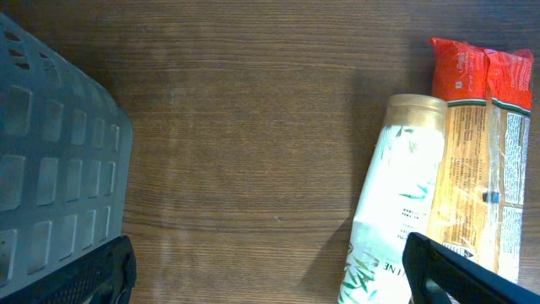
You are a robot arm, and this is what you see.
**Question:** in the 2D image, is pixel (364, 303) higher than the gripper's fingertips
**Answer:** no

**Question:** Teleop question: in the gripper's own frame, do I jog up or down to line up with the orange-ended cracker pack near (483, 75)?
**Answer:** up

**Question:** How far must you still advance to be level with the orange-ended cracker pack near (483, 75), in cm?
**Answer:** 16.5

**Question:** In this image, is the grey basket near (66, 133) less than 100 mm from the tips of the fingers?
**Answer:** no

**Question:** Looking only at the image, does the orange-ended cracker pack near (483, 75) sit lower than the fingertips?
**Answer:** no

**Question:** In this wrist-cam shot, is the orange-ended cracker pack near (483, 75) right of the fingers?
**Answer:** yes

